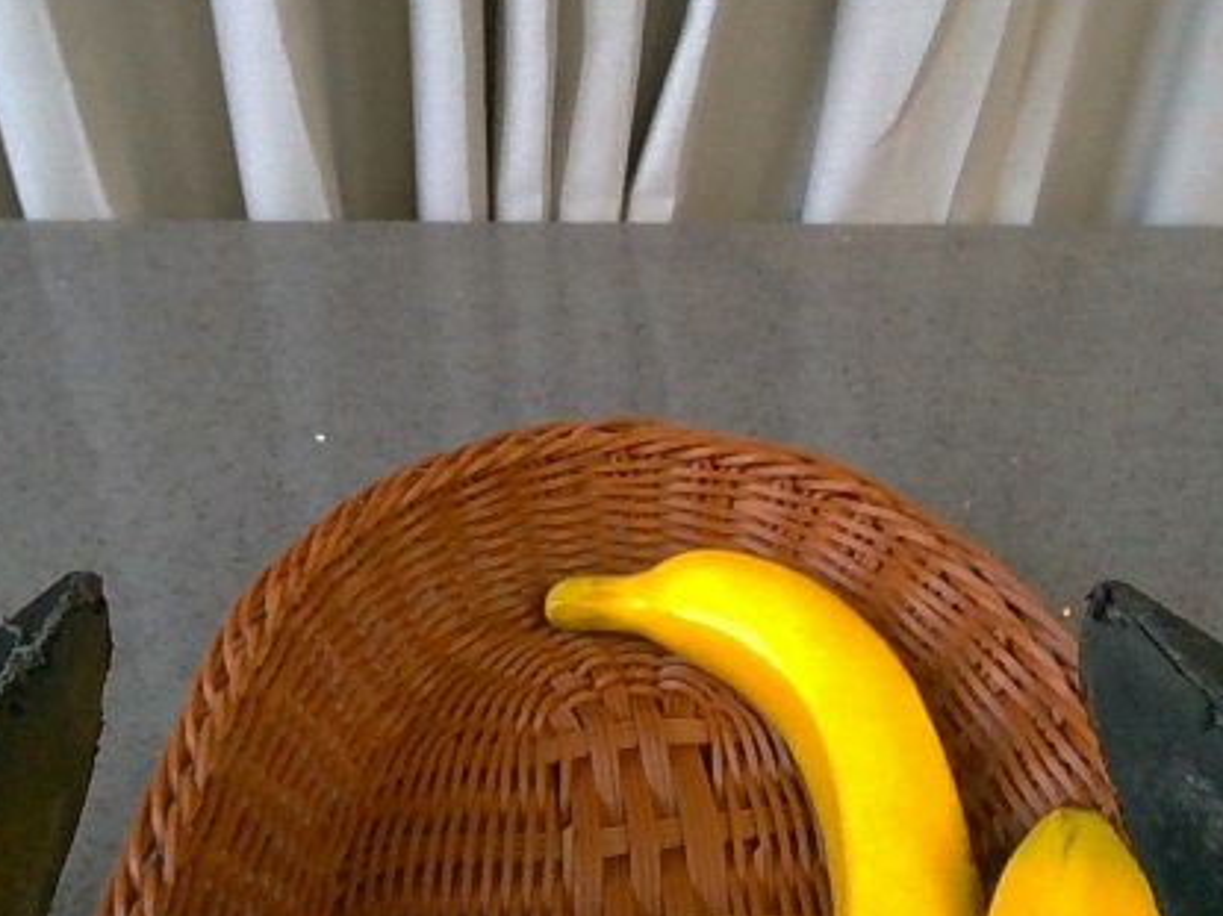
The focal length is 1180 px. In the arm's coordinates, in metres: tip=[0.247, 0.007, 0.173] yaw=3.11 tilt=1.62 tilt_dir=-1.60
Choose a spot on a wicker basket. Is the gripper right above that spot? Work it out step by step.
Wicker basket: at (434, 814)
Going straight down, the gripper lands: below the image
Offset right in the image ≈ -0.034 m
Offset up in the image ≈ 0.161 m
Image right, in the arm's axes = (cos(yaw), sin(yaw)) = (cos(3.11), sin(3.11)) = (-1.000, 0.032)
Image up, in the arm's axes = (-sin(yaw), cos(yaw)) = (-0.032, -1.000)
Move = offset right * image right + offset up * image up = -0.034 * (-1.000, 0.032) + 0.161 * (-0.032, -1.000) = (0.029, -0.162) m
New position = tip + move = (0.247, 0.007) + (0.029, -0.162) = (0.276, -0.155) m
Distance to move = sqrt(0.029^2 + (-0.162)^2) = 0.165 m
Lined up (within 0.02 m)? 0.165 >= 0.02, so no
